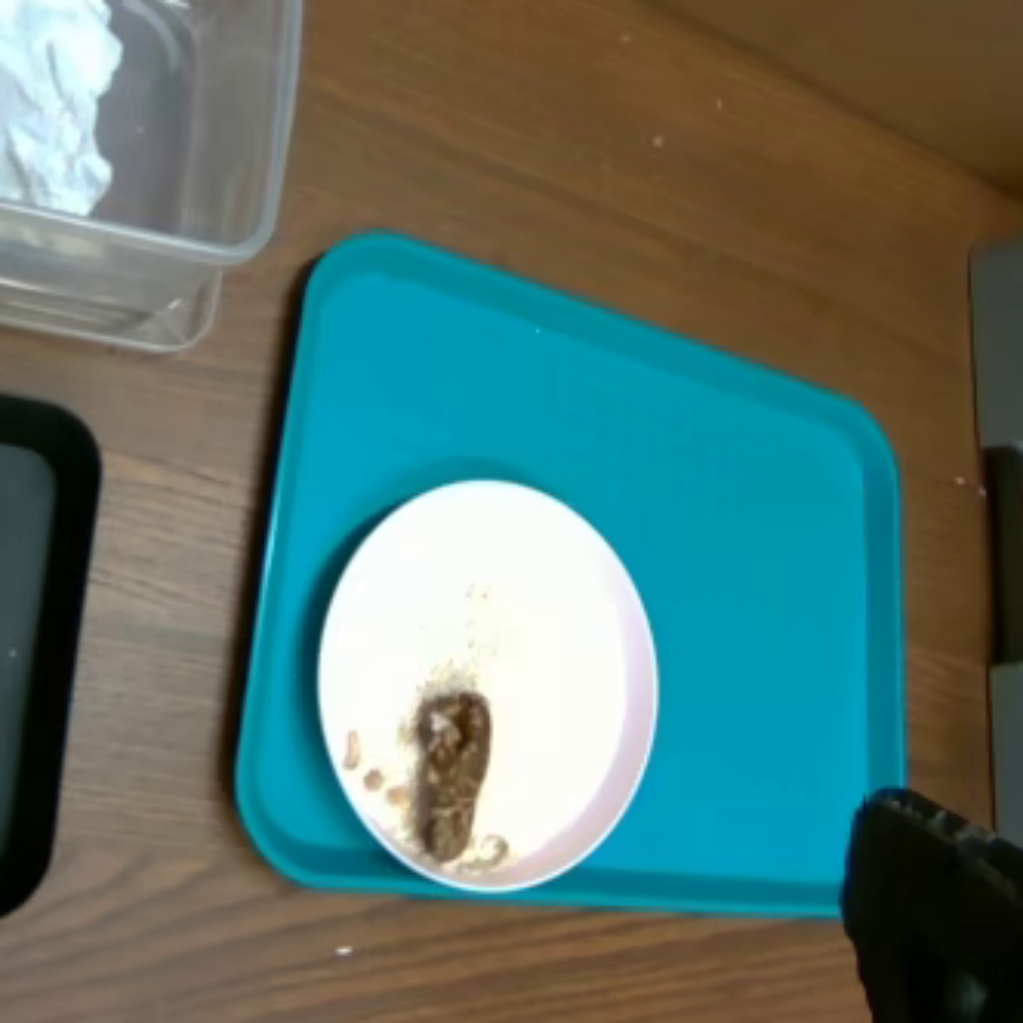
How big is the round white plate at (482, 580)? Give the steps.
Actual size ≈ 18.5 cm
Edges: (486, 482), (486, 888)
Apparent size = 888 - 482 = 406 px
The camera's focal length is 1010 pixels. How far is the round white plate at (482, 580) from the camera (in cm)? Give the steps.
Distance from the camera = focal length * actual size / apparent size = 1010 * 18.5 / 406 = 46.0 cm
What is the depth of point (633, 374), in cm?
56.3
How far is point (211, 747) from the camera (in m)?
0.42
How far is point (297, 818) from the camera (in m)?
0.43
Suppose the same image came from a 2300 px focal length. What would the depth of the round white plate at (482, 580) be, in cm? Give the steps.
Distance from the camera = focal length * actual size / apparent size = 2300 * 18.5 / 406 = 104.8 cm
